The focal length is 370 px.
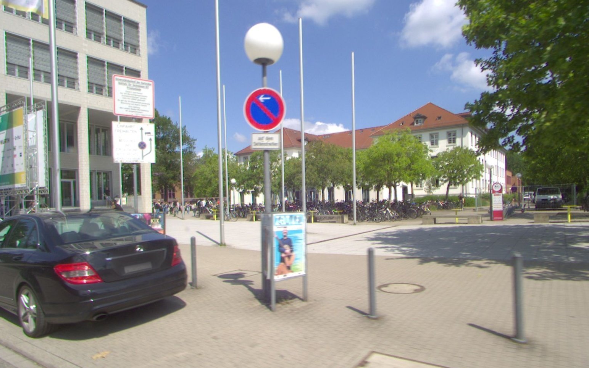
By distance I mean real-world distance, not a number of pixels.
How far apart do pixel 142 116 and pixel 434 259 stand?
7110 millimetres

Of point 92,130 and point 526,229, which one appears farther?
point 92,130

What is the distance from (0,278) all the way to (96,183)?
117 feet

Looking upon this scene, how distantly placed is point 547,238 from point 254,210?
75.6 feet

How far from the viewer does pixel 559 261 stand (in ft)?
25.2

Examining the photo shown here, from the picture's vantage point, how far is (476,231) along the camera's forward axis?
15093mm

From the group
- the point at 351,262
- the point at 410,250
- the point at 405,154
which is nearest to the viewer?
the point at 351,262

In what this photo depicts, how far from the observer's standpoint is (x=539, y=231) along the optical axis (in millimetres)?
13576

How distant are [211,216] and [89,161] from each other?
34.7ft

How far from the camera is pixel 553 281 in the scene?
5.98 meters

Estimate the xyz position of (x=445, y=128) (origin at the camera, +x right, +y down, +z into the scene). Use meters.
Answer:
(22.37, -7.87, 55.41)

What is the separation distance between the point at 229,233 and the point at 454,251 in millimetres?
10975

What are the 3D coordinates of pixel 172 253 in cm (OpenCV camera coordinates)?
(-158, 87, 487)

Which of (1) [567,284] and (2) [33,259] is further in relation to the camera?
(1) [567,284]

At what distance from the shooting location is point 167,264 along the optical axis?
16.0ft

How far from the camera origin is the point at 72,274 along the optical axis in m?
4.12

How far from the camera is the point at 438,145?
56.0 metres

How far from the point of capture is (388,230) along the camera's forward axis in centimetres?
1798

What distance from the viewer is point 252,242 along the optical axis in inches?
563

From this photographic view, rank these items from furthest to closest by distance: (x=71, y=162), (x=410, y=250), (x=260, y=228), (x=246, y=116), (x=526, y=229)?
(x=71, y=162) → (x=260, y=228) → (x=526, y=229) → (x=410, y=250) → (x=246, y=116)

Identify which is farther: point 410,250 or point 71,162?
point 71,162

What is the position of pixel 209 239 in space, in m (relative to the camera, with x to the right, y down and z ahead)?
(-3.56, 2.26, 15.70)

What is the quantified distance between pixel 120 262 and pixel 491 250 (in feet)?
29.9
